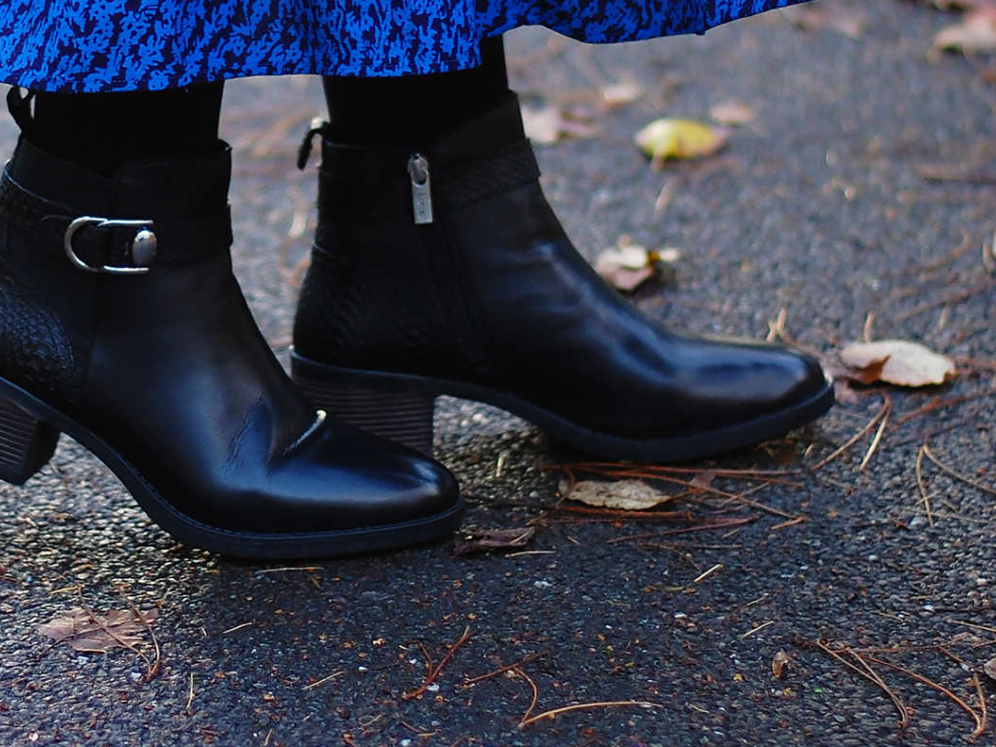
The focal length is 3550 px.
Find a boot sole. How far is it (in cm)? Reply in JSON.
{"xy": [36, 429], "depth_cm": 167.7}
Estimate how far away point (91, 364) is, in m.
1.653
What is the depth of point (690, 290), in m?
1.947
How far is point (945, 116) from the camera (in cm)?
217.9
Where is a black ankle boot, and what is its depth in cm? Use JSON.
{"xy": [154, 370], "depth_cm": 164.5}
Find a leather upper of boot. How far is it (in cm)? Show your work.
Location: (510, 295)
Endpoints: (320, 212), (783, 407)
Size in the image = √((783 - 320)² + (407 - 212)²) = 502 px
Physical size ≈ 24.5 cm
Distance from the camera = focal length × physical size / size in the image = 3550 × 24.5 / 502 = 173.3 cm
